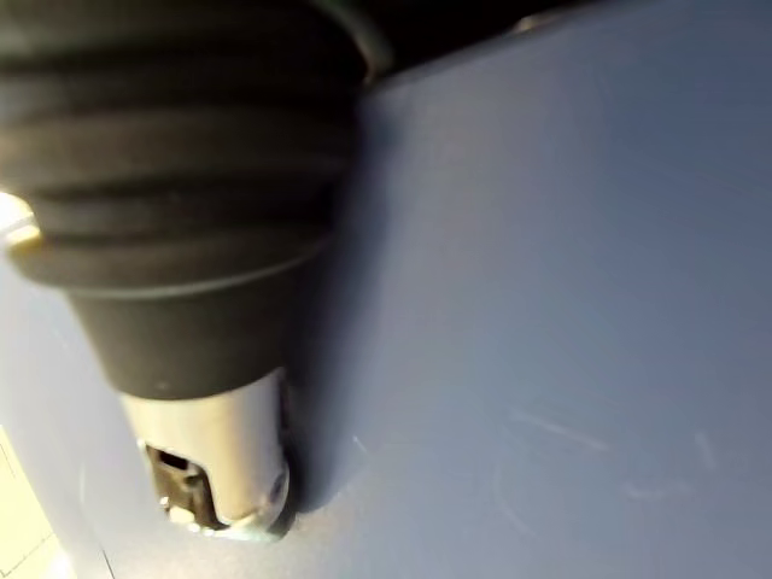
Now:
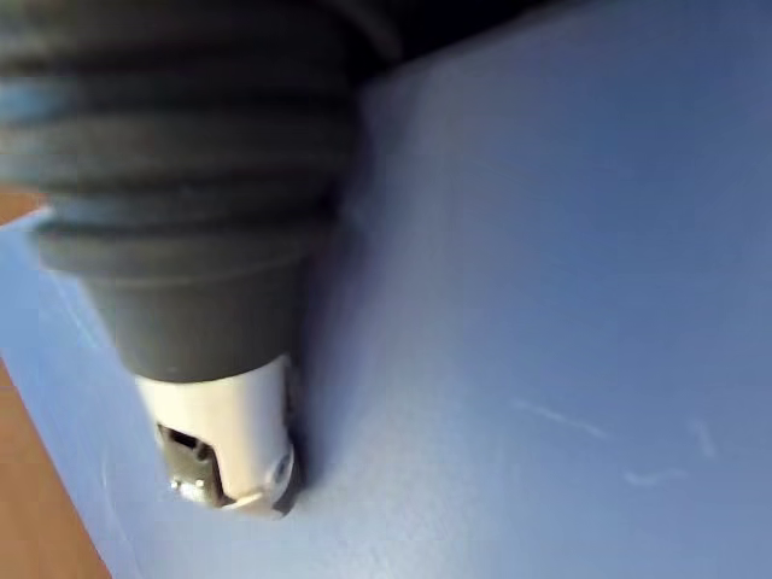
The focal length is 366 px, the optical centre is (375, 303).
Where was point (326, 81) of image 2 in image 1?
on the gripper
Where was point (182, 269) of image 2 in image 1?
moved
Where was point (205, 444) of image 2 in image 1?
on the gripper
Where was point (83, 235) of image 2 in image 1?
moved
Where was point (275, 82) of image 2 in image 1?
on the gripper
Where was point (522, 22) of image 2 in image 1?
on the gripper
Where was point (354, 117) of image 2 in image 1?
on the gripper
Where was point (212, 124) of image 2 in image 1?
on the gripper
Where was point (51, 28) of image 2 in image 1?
on the gripper
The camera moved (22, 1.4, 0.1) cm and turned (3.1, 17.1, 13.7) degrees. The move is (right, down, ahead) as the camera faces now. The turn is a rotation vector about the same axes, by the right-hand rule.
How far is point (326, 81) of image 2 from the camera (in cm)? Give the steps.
Match in image 1: it moves with the camera, so can't triangulate
Depth by eye ≈ 6.9 cm
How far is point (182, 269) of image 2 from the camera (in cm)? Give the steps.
Match in image 1: it moved, so can't triangulate
Depth by eye ≈ 7.3 cm
